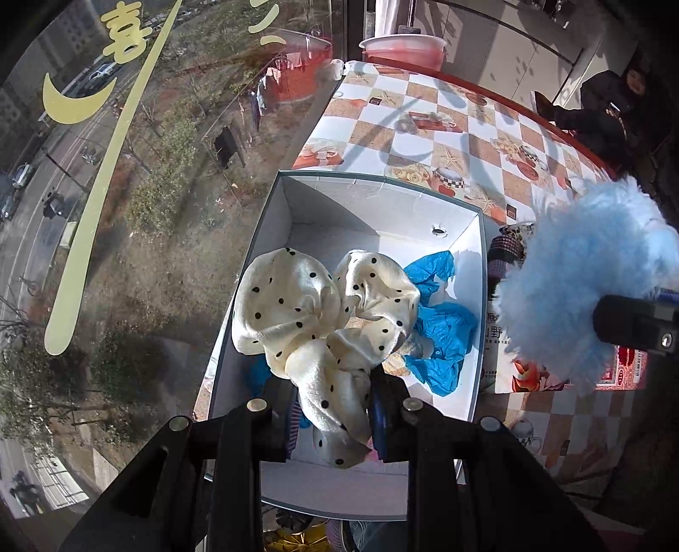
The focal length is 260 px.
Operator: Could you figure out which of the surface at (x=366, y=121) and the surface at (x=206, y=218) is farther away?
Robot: the surface at (x=206, y=218)
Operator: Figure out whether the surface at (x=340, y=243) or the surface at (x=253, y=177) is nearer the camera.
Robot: the surface at (x=340, y=243)
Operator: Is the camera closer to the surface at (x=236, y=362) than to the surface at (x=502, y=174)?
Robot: yes
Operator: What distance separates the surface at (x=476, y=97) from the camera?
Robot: 392 millimeters
